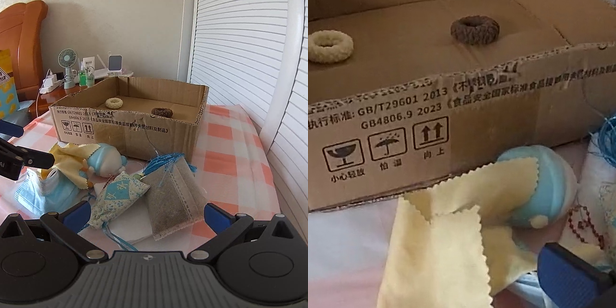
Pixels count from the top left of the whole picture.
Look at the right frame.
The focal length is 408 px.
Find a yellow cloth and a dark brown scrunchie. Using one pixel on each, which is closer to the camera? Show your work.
Yellow cloth: at (438, 269), depth ~ 17.4 cm
Dark brown scrunchie: at (475, 30), depth ~ 32.4 cm
Depths: 17.4 < 32.4
Closer: yellow cloth
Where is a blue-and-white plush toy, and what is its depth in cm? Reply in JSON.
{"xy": [542, 187], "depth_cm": 20.0}
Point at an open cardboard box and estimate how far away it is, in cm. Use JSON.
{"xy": [438, 144], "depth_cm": 22.9}
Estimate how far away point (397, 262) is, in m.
0.194
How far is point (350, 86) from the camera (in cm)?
29.8
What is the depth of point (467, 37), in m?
0.327
